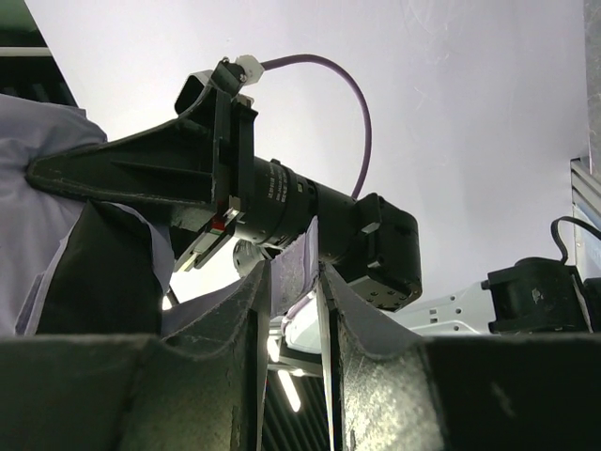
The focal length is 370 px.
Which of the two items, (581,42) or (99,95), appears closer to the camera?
(581,42)

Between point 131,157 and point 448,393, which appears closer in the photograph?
point 448,393

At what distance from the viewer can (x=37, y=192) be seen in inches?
6.11

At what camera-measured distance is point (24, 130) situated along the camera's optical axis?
0.516ft

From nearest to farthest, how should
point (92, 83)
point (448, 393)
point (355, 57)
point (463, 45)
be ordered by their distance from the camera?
point (448, 393) → point (463, 45) → point (355, 57) → point (92, 83)

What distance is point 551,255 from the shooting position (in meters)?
0.647

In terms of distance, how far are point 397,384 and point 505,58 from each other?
63.9 cm

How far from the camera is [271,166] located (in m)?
0.240

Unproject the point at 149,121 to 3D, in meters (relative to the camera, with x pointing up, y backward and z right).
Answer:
(0.228, -0.792, -0.323)

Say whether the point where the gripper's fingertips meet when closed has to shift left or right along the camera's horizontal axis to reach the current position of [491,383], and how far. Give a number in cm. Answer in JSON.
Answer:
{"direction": "right", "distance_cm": 1.9}

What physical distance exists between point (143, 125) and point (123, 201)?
2.352 ft

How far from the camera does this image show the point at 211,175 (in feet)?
0.654

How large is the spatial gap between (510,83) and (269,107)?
0.400 meters

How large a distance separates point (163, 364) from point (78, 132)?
0.573 ft

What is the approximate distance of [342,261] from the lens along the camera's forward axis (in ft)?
0.938

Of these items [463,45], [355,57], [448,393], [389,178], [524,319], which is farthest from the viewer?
[389,178]

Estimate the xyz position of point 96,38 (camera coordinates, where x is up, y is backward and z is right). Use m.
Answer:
(0.383, -0.743, -0.414)

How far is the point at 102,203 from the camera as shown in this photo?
0.533ft

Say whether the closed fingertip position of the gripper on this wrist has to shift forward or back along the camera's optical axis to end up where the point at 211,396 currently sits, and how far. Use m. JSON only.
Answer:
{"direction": "back", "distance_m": 0.097}

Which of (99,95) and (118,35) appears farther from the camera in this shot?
(99,95)

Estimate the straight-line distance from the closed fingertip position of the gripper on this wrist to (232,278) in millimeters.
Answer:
790

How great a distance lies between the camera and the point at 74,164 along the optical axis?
0.166 m

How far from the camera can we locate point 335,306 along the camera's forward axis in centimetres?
9.7

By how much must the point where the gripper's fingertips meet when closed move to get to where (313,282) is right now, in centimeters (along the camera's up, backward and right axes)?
(-0.1, 2.3, 0.7)

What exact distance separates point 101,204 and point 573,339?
172 millimetres

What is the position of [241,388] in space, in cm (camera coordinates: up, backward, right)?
(-2.8, -6.4, -1.0)

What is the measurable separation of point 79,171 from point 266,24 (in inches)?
22.17
